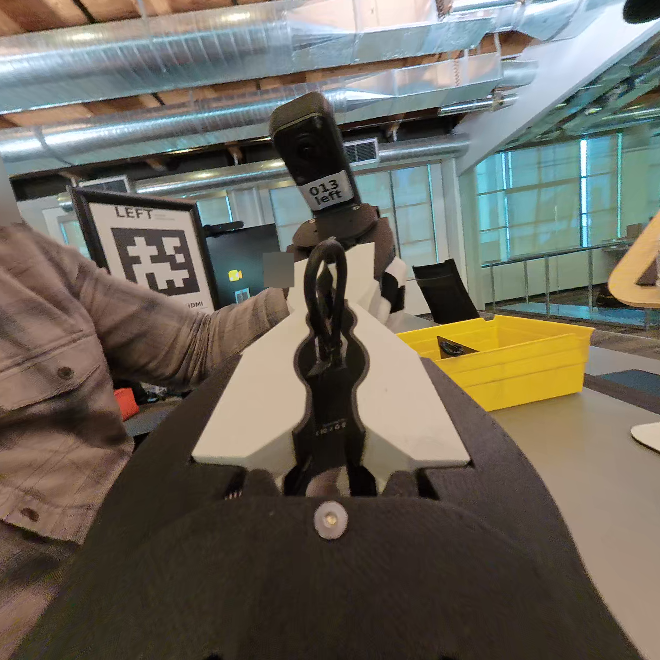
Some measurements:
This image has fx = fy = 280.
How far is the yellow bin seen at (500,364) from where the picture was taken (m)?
Approximately 0.402 meters.
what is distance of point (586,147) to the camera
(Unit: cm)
Point (586,147) sits about 477.3 centimeters away.
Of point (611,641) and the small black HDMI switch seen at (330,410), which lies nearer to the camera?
It looks like point (611,641) is nearer.
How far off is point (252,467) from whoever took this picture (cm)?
Around 6.3 centimeters.
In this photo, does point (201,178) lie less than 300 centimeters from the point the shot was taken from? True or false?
false
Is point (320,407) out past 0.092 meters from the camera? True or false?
true
